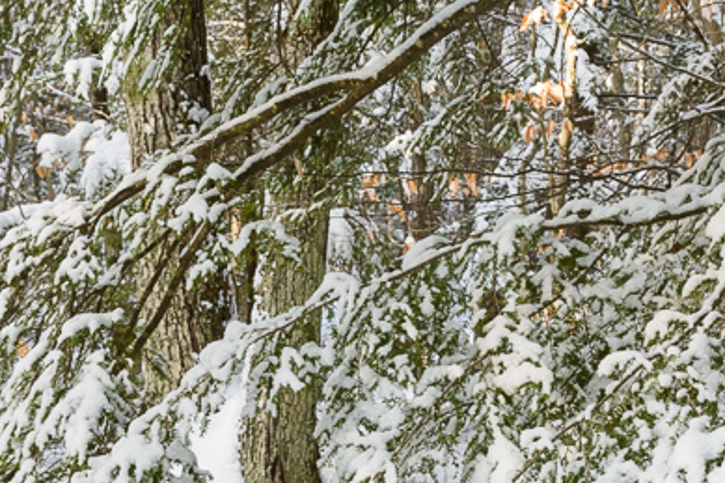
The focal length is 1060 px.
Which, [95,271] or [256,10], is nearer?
[95,271]

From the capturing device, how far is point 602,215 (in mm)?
3505

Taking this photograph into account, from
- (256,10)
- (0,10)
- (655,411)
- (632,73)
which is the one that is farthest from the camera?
(632,73)

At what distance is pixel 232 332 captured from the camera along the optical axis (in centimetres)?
358

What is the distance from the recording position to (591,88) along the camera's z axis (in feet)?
23.2

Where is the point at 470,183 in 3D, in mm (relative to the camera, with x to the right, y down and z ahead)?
(751, -400, 7240)

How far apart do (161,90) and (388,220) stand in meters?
3.04

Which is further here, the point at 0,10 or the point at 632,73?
the point at 632,73

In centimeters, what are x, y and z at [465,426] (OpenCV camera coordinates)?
(33, 59, 340)

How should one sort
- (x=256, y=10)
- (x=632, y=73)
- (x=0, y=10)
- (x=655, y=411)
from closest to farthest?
(x=655, y=411), (x=0, y=10), (x=256, y=10), (x=632, y=73)

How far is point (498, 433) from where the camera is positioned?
3.17 metres

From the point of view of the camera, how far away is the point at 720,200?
320 centimetres

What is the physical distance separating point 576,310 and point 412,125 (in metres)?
4.42

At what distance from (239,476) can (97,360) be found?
4737mm

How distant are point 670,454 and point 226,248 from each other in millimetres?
1591

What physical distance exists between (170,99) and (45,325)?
2.24 m

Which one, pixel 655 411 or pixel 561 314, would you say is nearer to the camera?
pixel 655 411

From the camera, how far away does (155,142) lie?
562 cm

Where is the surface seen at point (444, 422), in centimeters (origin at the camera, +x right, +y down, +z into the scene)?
(27, 58, 342)

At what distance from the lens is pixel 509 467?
3.07m

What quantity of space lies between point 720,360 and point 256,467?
5293 millimetres

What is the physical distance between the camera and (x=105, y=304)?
3.52 metres

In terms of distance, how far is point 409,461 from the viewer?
3.40m
